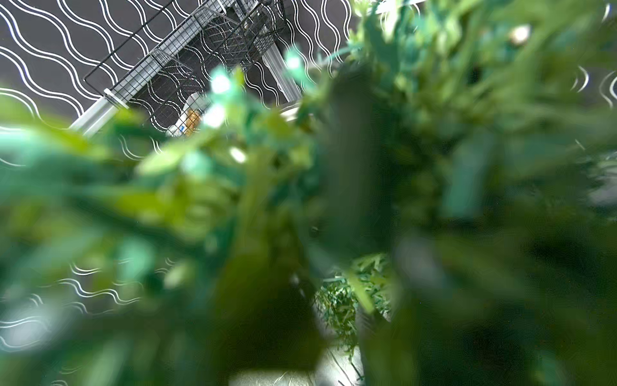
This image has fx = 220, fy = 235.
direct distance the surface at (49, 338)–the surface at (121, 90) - 496 millimetres
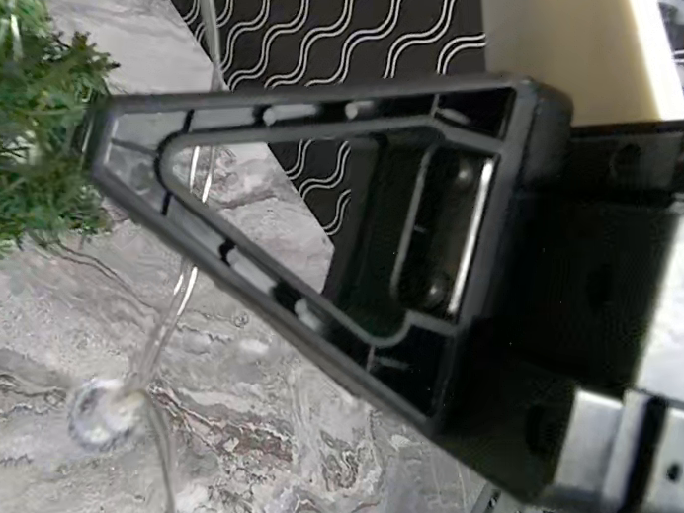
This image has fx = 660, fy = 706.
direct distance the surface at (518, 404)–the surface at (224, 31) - 793 millimetres
